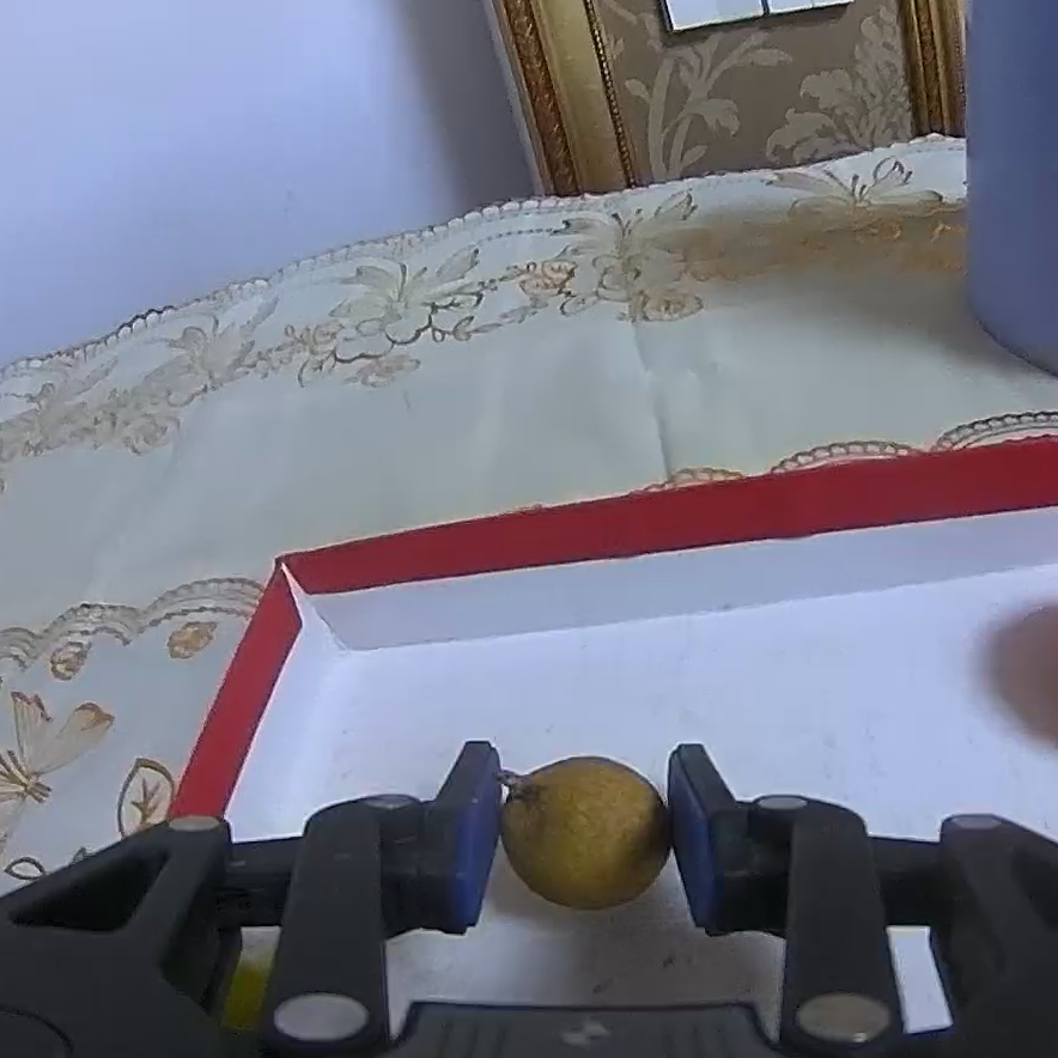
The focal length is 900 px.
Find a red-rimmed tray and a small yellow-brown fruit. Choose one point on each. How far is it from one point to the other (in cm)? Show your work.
Red-rimmed tray: at (730, 496), depth ≈ 20.3 cm
Small yellow-brown fruit: at (589, 833), depth ≈ 13.8 cm
Offset across the image ≈ 6.6 cm
Depth offset = 20.3 - 13.8 = 6.5 cm
Total distance = sqrt(offset across the image^2 + depth offset^2) = sqrt(6.6^2 + 6.5^2) = 9.3 cm
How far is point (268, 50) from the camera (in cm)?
67.1
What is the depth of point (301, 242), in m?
0.779
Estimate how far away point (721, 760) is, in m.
0.185
